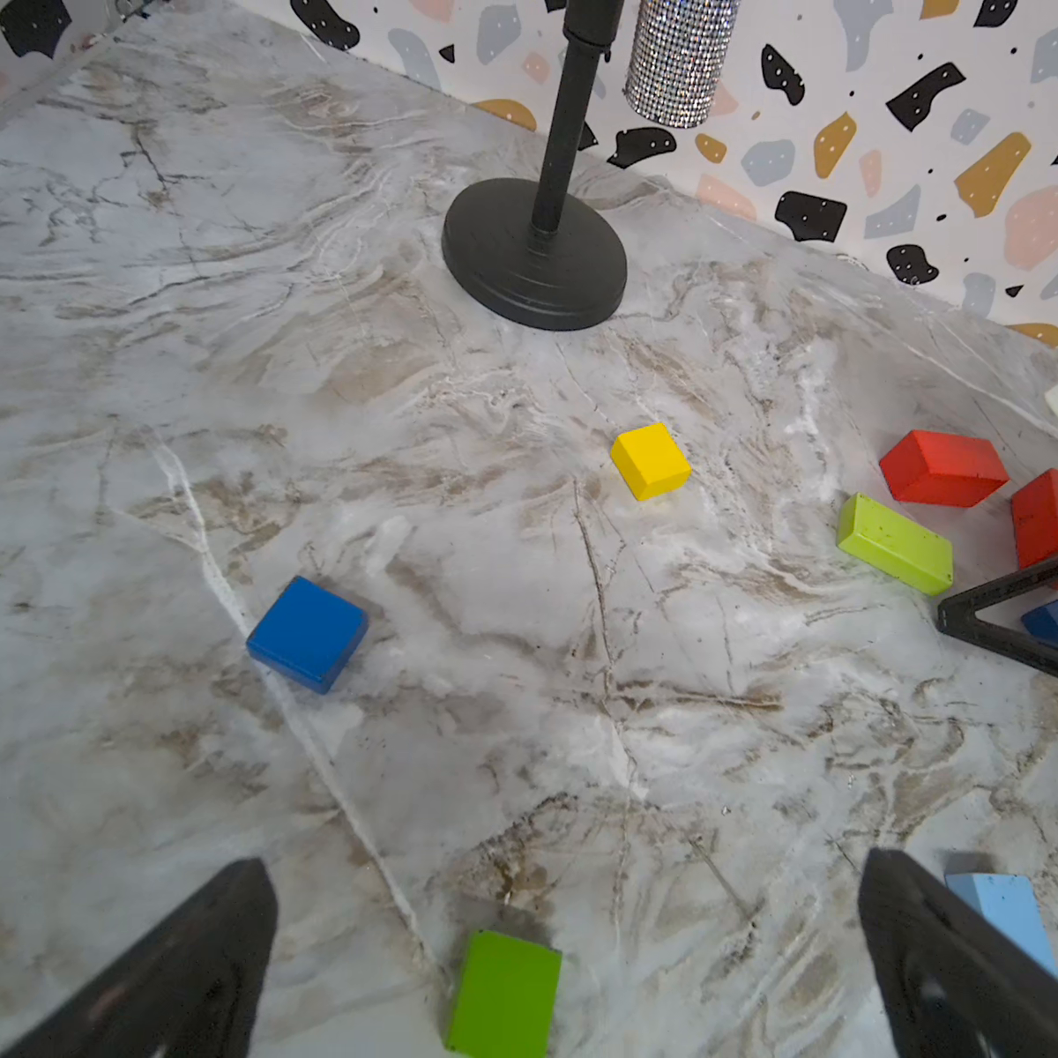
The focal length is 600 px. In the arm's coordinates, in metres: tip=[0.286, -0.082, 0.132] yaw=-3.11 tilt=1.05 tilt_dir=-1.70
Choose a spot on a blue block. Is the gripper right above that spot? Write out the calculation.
Blue block: at (309, 633)
Going straight down, the gripper lands at: (460, 930)
Gap right in the image ≈ -0.064 m
Gap up in the image ≈ 0.085 m
Image right, in the arm's axes = (cos(yaw), sin(yaw)) = (cos(-3.11), sin(-3.11)) = (-1.000, -0.032)
Image up, in the arm's axes = (-sin(yaw), cos(yaw)) = (0.032, -1.000)
Move = gap right × image right + gap up × image up = -0.064 × (-1.000, -0.032) + 0.085 × (0.032, -1.000) = (0.067, -0.083) m
Target = tip + move = (0.286, -0.082) + (0.067, -0.083) = (0.353, -0.165) m
Distance to move = √(0.067² + (-0.083)²) = 0.107 m
Lined up (within 0.02 m)? 0.107 ≥ 0.02, so no
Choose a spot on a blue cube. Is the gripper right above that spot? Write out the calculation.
Blue cube: at (1054, 622)
Going straight down, the gripper lands at: (460, 930)
Gap right in the image ≈ 0.304 m
Gap up in the image ≈ 0.134 m
Image right, in the arm's axes = (cos(yaw), sin(yaw)) = (cos(-3.11), sin(-3.11)) = (-1.000, -0.032)
Image up, in the arm's axes = (-sin(yaw), cos(yaw)) = (0.032, -1.000)
Move = gap right × image right + gap up × image up = 0.304 × (-1.000, -0.032) + 0.134 × (0.032, -1.000) = (-0.300, -0.144) m
Target = tip + move = (0.286, -0.082) + (-0.300, -0.144) = (-0.014, -0.226) m
Distance to move = √((-0.300)² + (-0.144)²) = 0.333 m
Lined up (within 0.02 m)? 0.333 ≥ 0.02, so no
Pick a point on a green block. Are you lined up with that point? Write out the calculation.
Green block: at (878, 534)
Going straight down, the gripper lands at: (460, 930)
Gap right in the image ≈ 0.205 m
Gap up in the image ≈ 0.172 m
Image right, in the arm's axes = (cos(yaw), sin(yaw)) = (cos(-3.11), sin(-3.11)) = (-1.000, -0.032)
Image up, in the arm's axes = (-sin(yaw), cos(yaw)) = (0.032, -1.000)
Move = gap right × image right + gap up × image up = 0.205 × (-1.000, -0.032) + 0.172 × (0.032, -1.000) = (-0.199, -0.179) m
Target = tip + move = (0.286, -0.082) + (-0.199, -0.179) = (0.087, -0.261) m
Distance to move = √((-0.199)² + (-0.179)²) = 0.268 m
Lined up (within 0.02 m)? 0.268 ≥ 0.02, so no
